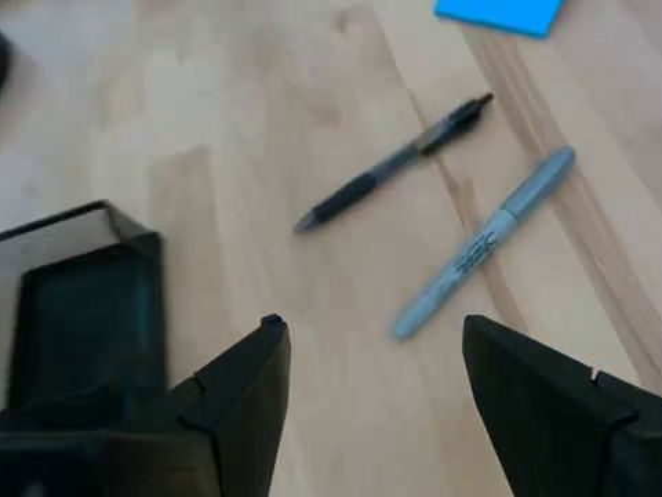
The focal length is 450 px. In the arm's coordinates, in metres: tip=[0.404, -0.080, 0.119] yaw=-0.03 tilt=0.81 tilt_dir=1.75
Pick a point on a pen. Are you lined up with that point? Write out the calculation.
Pen: pixel (548, 177)
Where the gripper would land, going straight down: (408, 396)
Gap right in the picture ≈ 0.084 m
Gap up in the picture ≈ 0.109 m
Picture right, in the arm's axes = (cos(yaw), sin(yaw)) = (cos(-0.03), sin(-0.03)) = (1.000, -0.030)
Picture up, in the arm's axes = (-sin(yaw), cos(yaw)) = (0.030, 1.000)
Move = gap right × picture right + gap up × picture up = 0.084 × (1.000, -0.030) + 0.109 × (0.030, 1.000) = (0.087, 0.106) m
Target = tip + move = (0.404, -0.080) + (0.087, 0.106) = (0.491, 0.026) m
Length of the move = √(0.087² + 0.106²) = 0.137 m
Lined up (within 0.02 m)? 0.137 ≥ 0.02, so no
